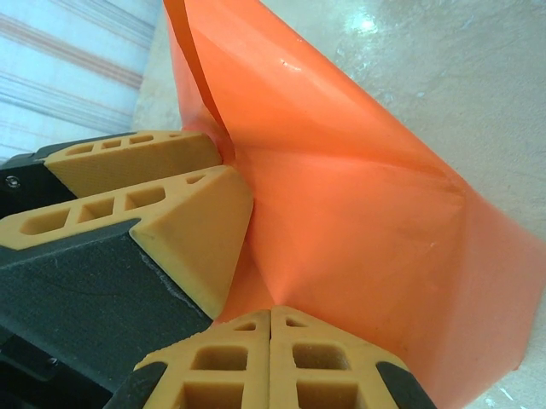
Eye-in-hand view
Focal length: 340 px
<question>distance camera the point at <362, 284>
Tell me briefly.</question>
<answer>Roughly 8.3 centimeters.</answer>
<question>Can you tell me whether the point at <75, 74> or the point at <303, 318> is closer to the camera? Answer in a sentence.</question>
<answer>That would be the point at <303, 318>.</answer>
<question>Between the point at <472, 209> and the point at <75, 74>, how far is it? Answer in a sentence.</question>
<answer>I get 72.1 centimeters.</answer>
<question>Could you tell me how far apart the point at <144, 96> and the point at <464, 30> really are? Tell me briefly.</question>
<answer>Approximately 56.5 centimeters.</answer>
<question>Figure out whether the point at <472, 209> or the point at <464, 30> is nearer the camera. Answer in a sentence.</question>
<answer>The point at <472, 209> is nearer the lens.</answer>
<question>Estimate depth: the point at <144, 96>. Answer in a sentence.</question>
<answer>I'd estimate 64.1 centimeters.</answer>
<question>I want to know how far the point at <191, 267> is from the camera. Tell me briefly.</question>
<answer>Somewhere near 8.1 centimeters.</answer>
